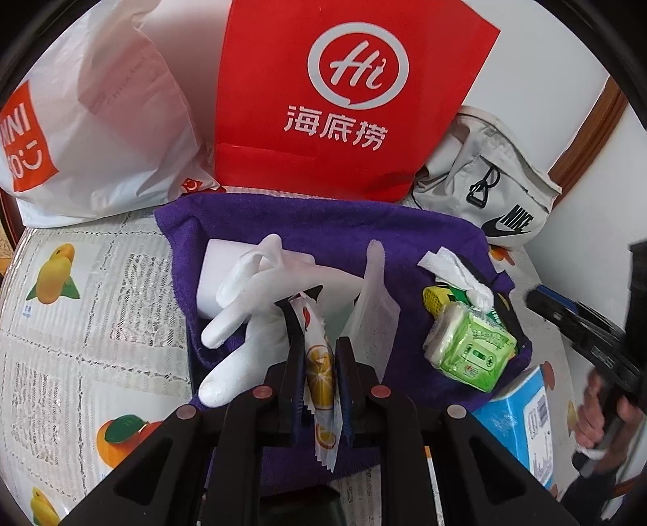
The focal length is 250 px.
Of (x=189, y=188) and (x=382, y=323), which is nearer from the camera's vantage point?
(x=382, y=323)

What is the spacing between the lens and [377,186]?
0.263 m

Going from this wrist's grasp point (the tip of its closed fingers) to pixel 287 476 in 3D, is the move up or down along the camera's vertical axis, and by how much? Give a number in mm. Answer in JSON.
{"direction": "down", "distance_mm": 71}

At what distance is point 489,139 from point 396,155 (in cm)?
14.3

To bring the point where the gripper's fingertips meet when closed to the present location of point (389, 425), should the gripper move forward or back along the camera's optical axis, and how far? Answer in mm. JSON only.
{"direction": "back", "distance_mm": 71}

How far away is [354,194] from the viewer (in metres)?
0.271

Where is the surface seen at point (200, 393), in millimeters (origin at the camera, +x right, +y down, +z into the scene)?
(-60, 57, 106)

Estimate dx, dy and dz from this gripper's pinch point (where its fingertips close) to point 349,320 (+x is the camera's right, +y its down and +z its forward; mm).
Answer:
(17, -13, 5)

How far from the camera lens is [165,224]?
15.9cm

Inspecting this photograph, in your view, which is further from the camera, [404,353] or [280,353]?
[404,353]

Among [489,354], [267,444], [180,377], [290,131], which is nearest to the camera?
[267,444]

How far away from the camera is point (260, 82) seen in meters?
0.153

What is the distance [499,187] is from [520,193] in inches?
2.01

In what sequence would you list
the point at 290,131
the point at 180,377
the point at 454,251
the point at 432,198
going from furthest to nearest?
the point at 432,198 > the point at 454,251 > the point at 290,131 > the point at 180,377

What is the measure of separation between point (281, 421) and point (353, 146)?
0.771ft

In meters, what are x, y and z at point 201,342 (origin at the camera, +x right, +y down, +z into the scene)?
(-0.071, 0.037, 0.134)

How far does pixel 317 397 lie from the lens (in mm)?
99

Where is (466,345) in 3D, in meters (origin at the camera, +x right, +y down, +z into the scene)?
(0.115, 0.050, 0.166)

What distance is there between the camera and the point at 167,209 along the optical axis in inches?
6.30

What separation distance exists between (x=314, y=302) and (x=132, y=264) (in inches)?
6.47

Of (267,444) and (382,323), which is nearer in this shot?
(267,444)

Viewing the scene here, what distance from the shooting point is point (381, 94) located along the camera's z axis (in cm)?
16.8

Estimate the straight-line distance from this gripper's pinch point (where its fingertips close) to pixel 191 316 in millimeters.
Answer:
78

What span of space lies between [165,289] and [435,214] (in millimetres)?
295

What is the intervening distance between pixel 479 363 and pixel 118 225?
1.144ft

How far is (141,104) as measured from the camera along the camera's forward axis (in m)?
0.112

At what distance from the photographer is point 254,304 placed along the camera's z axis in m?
0.117
